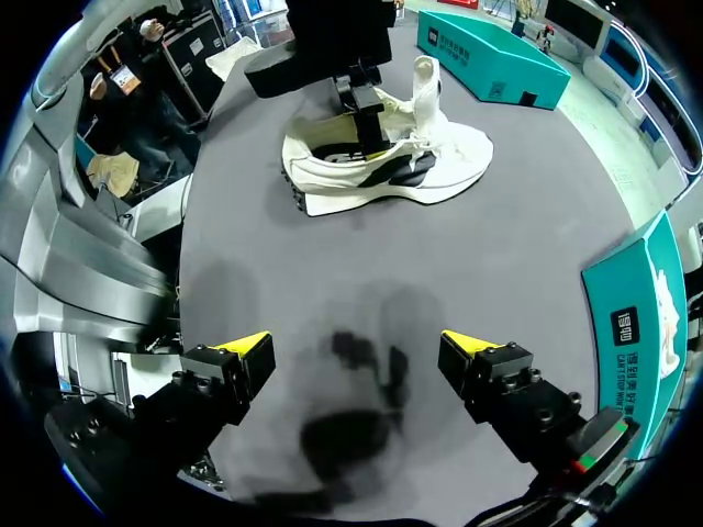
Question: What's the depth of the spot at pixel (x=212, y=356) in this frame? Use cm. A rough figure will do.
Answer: 7 cm

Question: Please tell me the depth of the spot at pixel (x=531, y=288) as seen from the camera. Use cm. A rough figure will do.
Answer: 24 cm

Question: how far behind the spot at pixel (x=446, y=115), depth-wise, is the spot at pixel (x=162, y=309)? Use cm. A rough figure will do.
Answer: 12 cm

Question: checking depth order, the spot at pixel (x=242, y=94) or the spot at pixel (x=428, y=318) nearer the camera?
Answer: the spot at pixel (x=428, y=318)

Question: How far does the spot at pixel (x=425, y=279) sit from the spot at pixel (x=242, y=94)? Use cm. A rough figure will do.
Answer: 61 cm

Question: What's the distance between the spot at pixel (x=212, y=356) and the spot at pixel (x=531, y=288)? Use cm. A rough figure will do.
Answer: 34 cm

